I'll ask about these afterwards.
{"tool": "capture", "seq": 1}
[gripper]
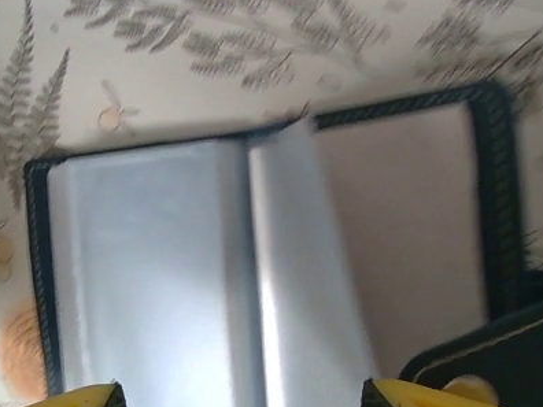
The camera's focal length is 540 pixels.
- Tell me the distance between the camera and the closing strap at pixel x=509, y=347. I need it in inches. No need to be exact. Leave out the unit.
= 4
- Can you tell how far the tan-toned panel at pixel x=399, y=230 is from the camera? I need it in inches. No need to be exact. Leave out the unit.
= 6
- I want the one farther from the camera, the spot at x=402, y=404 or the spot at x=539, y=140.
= spot at x=539, y=140
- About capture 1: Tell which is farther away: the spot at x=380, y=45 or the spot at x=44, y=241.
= spot at x=44, y=241
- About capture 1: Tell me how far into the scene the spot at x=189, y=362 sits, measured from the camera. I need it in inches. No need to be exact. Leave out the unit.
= 6
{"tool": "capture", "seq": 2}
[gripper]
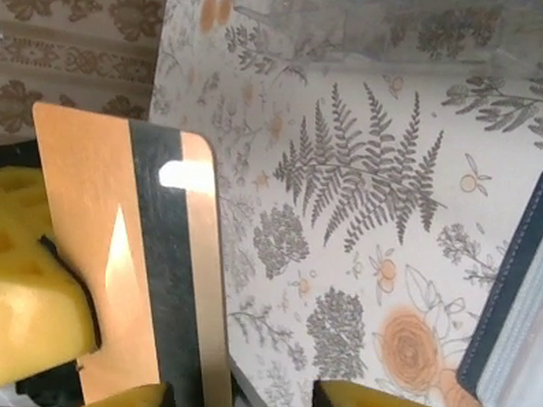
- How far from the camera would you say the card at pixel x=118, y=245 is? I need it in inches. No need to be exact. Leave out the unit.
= 4
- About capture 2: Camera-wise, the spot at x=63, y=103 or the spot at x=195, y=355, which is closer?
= spot at x=195, y=355
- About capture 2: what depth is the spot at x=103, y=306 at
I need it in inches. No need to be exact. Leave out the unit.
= 4
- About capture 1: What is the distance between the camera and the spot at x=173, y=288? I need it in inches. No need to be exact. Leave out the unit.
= 7
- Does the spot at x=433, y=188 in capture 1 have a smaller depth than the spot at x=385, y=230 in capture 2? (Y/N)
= Y.
